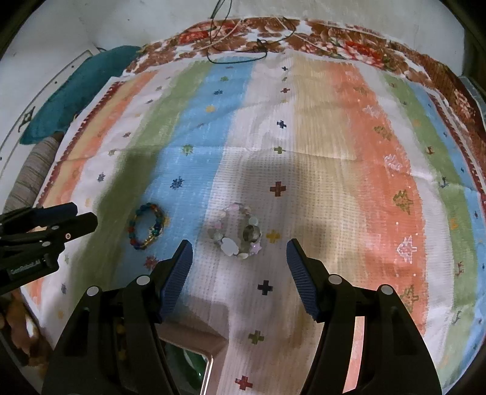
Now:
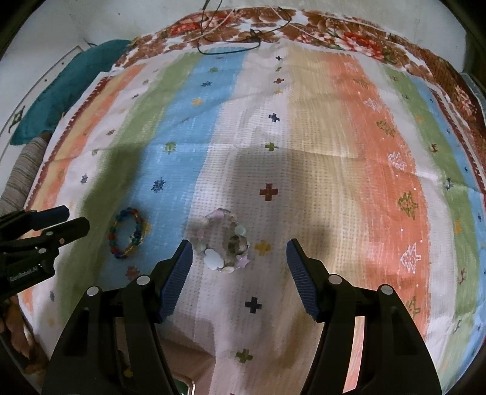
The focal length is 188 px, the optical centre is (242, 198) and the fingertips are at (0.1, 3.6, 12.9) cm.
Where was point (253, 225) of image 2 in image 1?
[264, 217]
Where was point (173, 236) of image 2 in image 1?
[192, 228]
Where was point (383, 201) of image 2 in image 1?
[380, 198]
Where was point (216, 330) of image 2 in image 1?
[231, 312]
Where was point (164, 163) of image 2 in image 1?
[182, 164]
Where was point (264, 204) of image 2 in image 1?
[274, 199]
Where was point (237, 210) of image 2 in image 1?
[250, 204]
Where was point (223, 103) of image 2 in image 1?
[235, 110]
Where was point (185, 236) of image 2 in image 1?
[202, 228]
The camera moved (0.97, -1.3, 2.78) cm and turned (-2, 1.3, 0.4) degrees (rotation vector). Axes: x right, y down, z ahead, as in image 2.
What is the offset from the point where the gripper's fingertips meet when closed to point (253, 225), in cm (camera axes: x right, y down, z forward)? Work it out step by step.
In image 1: (264, 217)
Lens distortion: small
Without the rotation = (264, 217) rotated by (2, -1.3, -0.4) degrees = (260, 210)
Parallax in y = 210 - 225 = -15 px
Pixels from centre = 210 - 198 = 12 px
Depth = (focal length * move down - pixels from centre * move ahead) / parallax = (188 * (-1.3) - 12 * 2.78) / (-15) = (-244.4 - 33.36) / (-15) = -277.76 / (-15) = 18.5 cm
Right of the camera = (x - centre x) * depth / focal length = (253 - 242) * 18.5 / 188 = 1.1 cm
Down from the camera = (y - centre y) * depth / focal length = (225 - 198) * 18.5 / 188 = 2.7 cm
Offset = (right, down, depth) - fingertips = (1.1, 2.7, 18.5) - (0.1, 3.6, 12.9) = (1.0, -0.9, 5.6) cm
Between the fingers? no
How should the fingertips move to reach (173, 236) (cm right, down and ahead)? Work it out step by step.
In image 1: (192, 228)
Lens distortion: too large to triangulate
Depth ~ 19.3 cm
Right of the camera ~ -7.6 cm
Down from the camera ~ 4.2 cm
Offset = (right, down, depth) - fingertips = (-7.6, 4.2, 19.3) - (0.1, 3.6, 12.9) = (-7.7, 0.6, 6.4) cm
Between the fingers? no
